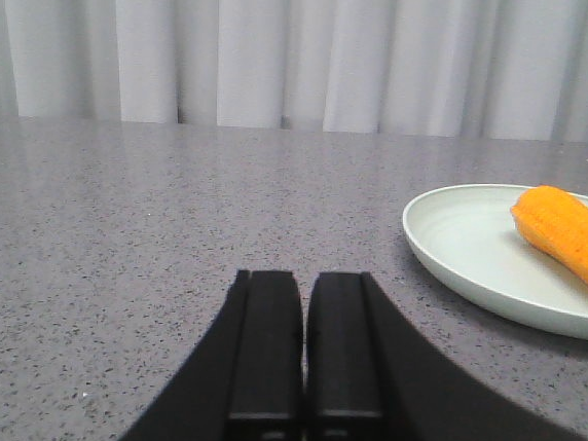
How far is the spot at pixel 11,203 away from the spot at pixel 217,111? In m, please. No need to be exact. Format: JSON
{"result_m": 0.34}
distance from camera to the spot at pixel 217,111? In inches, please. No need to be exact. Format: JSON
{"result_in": 28}
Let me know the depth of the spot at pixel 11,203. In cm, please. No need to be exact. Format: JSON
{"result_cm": 43}
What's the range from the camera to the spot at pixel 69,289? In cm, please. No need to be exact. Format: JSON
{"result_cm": 31}
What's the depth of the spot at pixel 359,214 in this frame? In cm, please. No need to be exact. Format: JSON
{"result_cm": 42}
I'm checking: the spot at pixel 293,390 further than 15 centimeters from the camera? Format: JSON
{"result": false}
